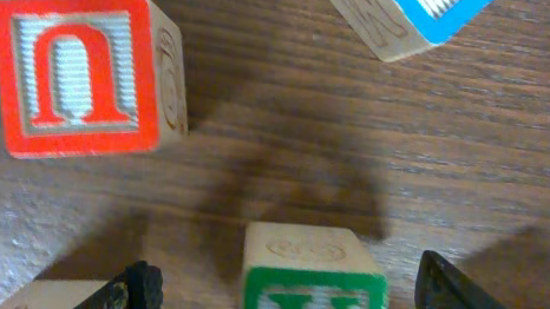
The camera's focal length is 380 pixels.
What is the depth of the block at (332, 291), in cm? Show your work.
Real span ≈ 3.0 cm
Edge pixels: (243, 289), (387, 293)
Apparent span = √((387 - 243)² + (293 - 289)²) = 144 px
Depth = focal length × real span / apparent span = 380 × 3.0 / 144 = 7.9 cm
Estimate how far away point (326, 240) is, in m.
0.10
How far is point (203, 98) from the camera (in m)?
0.10
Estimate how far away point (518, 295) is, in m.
0.12
